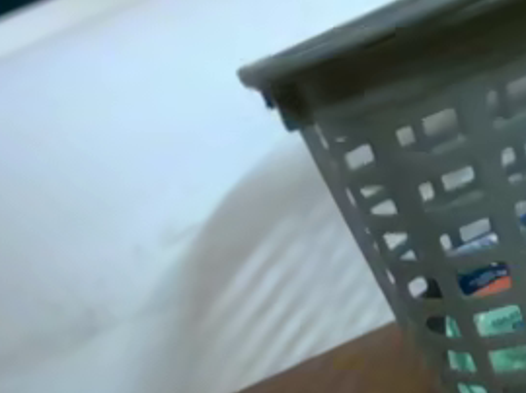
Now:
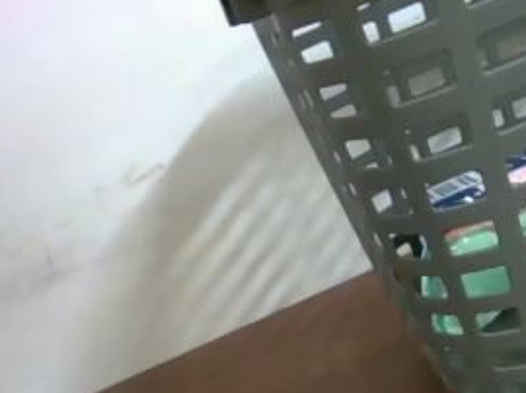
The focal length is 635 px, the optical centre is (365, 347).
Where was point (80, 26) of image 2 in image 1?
[125, 100]
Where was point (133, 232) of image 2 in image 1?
[169, 288]
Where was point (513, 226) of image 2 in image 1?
out of view
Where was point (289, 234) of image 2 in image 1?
[316, 287]
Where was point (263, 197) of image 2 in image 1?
[293, 253]
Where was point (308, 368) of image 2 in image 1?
out of view
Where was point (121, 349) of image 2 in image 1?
out of view
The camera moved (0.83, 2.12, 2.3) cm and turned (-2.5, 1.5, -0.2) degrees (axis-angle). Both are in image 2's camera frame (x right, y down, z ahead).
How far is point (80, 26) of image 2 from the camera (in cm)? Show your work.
In image 1: (125, 100)
Lens distortion: too large to triangulate
Depth ~ 49.2 cm
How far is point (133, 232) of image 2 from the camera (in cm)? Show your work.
In image 1: (169, 288)
Lens distortion: small
Without the rotation = (169, 288) rotated by (2.5, -1.5, 0.2) degrees = (150, 259)
Disparity in y = 259 - 232 = 27 px
Pixels from centre = 259 - 347 = -88 px
Depth = (focal length * move down - pixels from centre * move ahead) / disparity = (635 * 2.12 - (-88) * 2.3) / 27 = (1346.2 - (-202.4)) / 27 = 1548.6 / 27 = 57.4 cm
